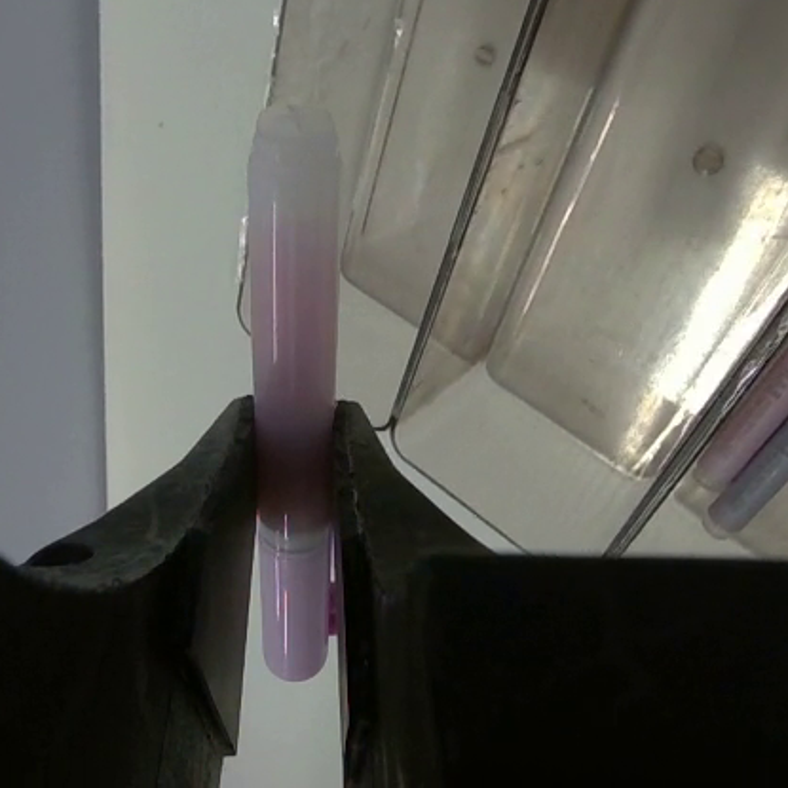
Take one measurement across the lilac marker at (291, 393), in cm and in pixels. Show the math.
True size: about 1.4 cm
Edge pixels: (256, 393), (334, 394)
Apparent size = sqrt((334 - 256)^2 + (394 - 393)^2) = 78 px
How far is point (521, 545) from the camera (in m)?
0.234
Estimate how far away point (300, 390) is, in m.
0.129
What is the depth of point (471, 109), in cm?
25.4
